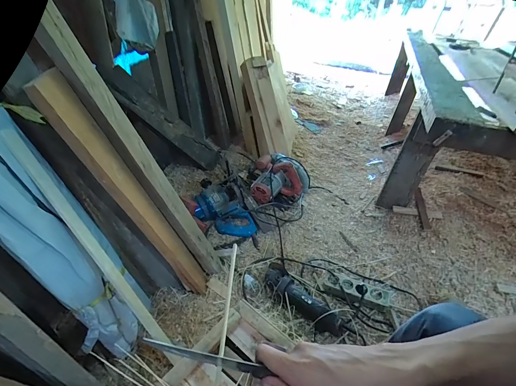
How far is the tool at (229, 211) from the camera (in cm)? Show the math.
Edges: (200, 192), (251, 237)
Real size parallel to the image plane ≈ 25.7 cm
Size in pixels = √((251 - 200)² + (237 - 192)²) = 68 px
Focal length ≈ 290 px
Distance from the camera = focal length × real size / size in pixels = 290 × 25.7 / 68 = 109.6 cm
